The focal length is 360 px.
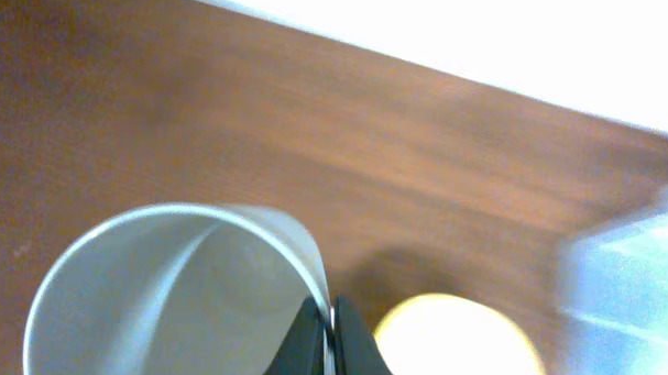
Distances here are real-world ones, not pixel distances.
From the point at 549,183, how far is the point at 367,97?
219 millimetres

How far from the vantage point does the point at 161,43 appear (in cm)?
40.5

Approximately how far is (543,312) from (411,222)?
0.504 ft

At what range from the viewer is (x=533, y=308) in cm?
34.7

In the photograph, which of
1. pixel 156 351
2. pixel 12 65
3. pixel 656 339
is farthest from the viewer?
pixel 12 65

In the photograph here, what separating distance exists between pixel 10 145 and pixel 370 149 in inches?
14.64

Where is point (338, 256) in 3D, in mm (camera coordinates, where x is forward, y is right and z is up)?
(350, 4, -68)

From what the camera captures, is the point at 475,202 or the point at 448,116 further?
the point at 448,116

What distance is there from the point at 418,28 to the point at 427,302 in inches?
10.54

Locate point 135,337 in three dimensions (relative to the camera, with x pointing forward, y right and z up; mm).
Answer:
(118, -66, -50)

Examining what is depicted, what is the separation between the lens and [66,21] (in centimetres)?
40.6

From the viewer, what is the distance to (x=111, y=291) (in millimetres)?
108

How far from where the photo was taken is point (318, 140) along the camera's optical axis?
38.3 centimetres

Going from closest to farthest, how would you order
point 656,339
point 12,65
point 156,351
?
point 156,351, point 656,339, point 12,65

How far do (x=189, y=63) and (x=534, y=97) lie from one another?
39.5cm

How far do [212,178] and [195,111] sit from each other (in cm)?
8.0

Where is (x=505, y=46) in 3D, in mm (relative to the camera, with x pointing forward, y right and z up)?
(354, 171, 140)

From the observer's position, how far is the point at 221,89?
15.48 inches

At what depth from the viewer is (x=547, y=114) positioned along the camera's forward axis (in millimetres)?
406

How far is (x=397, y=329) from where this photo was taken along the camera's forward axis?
304 mm

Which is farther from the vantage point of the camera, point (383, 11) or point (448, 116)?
point (448, 116)

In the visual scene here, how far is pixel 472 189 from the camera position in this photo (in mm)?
377

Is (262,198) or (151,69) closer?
(262,198)
